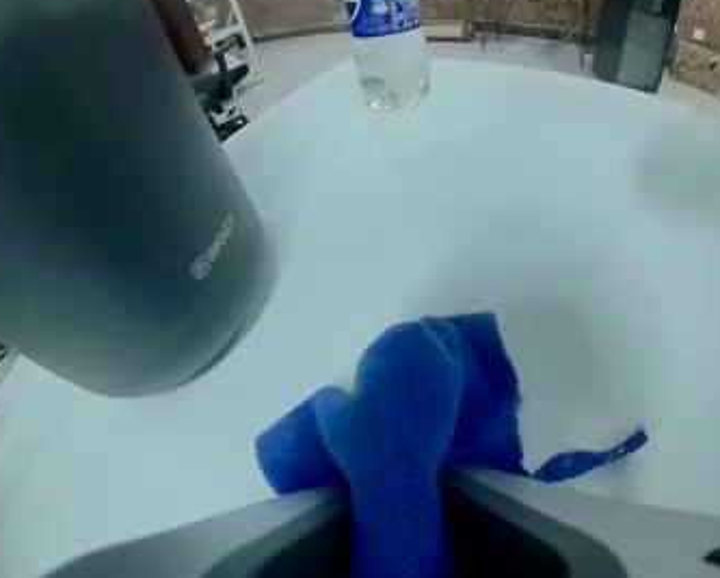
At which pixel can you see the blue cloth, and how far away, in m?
(431,397), 0.097 m

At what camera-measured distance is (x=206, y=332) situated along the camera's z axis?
13.3 cm

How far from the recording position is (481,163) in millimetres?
201

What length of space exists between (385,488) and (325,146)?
243 millimetres

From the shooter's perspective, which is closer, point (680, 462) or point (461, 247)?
point (680, 462)

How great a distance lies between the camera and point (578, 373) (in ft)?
0.364

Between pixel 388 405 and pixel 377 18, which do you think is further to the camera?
pixel 377 18

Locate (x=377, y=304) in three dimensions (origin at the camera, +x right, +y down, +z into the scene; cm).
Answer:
(0.8, 0.7, 15.2)

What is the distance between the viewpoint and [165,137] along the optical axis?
0.098m

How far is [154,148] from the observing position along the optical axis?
0.313 feet

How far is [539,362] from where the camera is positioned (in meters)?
0.118

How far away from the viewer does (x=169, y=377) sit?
134 millimetres

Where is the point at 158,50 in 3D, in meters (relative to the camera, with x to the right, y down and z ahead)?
(-0.071, -0.082, 0.091)

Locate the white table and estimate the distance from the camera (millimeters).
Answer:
(667,258), 129 millimeters

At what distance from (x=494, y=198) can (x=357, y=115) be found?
6.38 inches

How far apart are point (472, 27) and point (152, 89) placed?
3824mm

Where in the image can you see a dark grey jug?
[18,128]

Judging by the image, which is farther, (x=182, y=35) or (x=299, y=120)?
(x=299, y=120)

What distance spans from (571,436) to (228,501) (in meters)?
0.136

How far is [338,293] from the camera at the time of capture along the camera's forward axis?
0.161 meters
